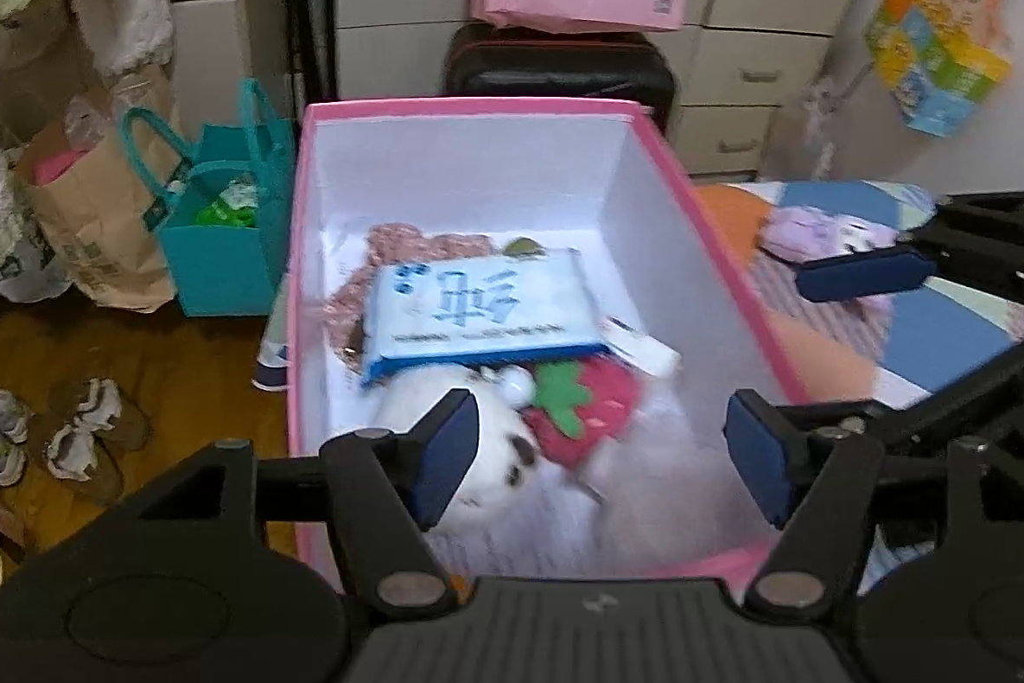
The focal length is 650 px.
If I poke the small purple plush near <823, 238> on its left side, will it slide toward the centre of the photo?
no
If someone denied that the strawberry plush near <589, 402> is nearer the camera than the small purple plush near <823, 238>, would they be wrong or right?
wrong
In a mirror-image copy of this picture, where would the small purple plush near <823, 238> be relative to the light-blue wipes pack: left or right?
left
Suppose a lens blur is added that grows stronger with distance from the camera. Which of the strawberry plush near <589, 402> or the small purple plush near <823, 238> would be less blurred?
the strawberry plush
